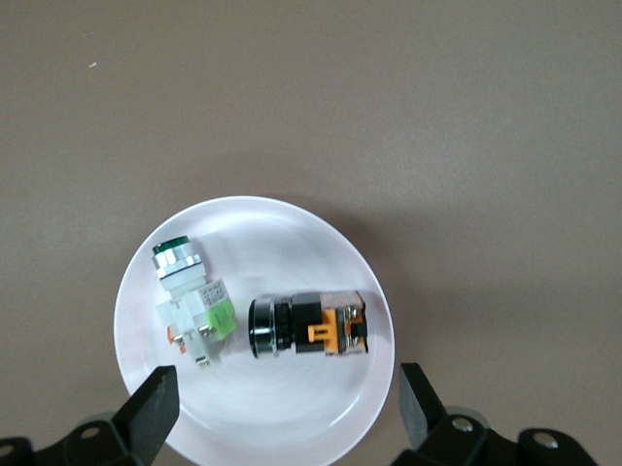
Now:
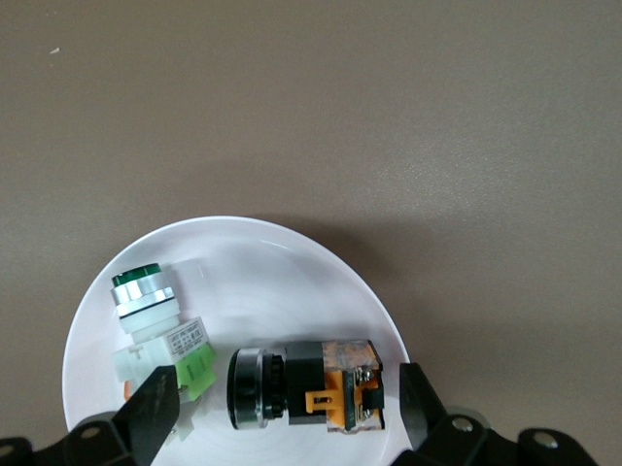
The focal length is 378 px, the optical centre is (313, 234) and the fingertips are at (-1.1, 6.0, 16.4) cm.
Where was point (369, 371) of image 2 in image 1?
[356, 310]
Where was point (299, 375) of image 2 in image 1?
[302, 314]
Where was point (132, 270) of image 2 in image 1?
[168, 241]
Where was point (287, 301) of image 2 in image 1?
[291, 264]
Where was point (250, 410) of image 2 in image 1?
[266, 343]
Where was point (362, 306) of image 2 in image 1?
[351, 264]
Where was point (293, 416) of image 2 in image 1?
[299, 346]
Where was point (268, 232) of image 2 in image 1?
[275, 208]
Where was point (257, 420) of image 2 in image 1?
[272, 351]
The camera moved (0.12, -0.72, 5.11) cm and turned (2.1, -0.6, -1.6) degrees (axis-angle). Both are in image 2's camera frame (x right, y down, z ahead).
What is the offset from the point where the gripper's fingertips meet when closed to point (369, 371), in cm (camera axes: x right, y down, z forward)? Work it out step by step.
In image 1: (356, 310)
Lens distortion: small
Without the rotation = (356, 310) rotated by (-2.1, 0.6, 1.6) degrees = (358, 326)
Parallax in y = 326 - 371 = -45 px
Pixels from centre = 326 - 234 = 92 px
Depth = (focal length · move down - pixels from centre · move ahead) / parallax = (378 · (-0.72) - 92 · 5.11) / (-45) = (-272.16 - 470.12) / (-45) = -742.28 / (-45) = 16.5 cm
Right of the camera = (x - centre x) · depth / focal length = (369 - 313) · 16.5 / 378 = 2.4 cm
Down from the camera = (y - centre y) · depth / focal length = (371 - 234) · 16.5 / 378 = 6.0 cm
Offset = (right, down, depth) - fingertips = (2.4, 6.0, 16.5) - (-1.1, 6.0, 16.4) = (3.5, 0.0, 0.1) cm
If I closed now, would that point be between the fingertips? maybe
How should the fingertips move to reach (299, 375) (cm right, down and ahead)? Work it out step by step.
In image 1: (302, 314)
Lens distortion: small
Without the rotation = (302, 314) rotated by (-2.1, 0.6, 1.6) degrees = (303, 328)
Parallax in y = 328 - 375 = -47 px
Pixels from centre = 328 - 234 = 94 px
Depth = (focal length · move down - pixels from centre · move ahead) / parallax = (378 · (-0.72) - 94 · 5.11) / (-47) = (-272.16 - 480.34) / (-47) = -752.5 / (-47) = 16.0 cm
Right of the camera = (x - centre x) · depth / focal length = (299 - 313) · 16.0 / 378 = -0.6 cm
Down from the camera = (y - centre y) · depth / focal length = (375 - 234) · 16.0 / 378 = 6.0 cm
Offset = (right, down, depth) - fingertips = (-0.6, 6.0, 16.0) - (-1.1, 6.0, 16.4) = (0.5, 0.0, -0.4) cm
If I closed now, would that point be between the fingertips? yes
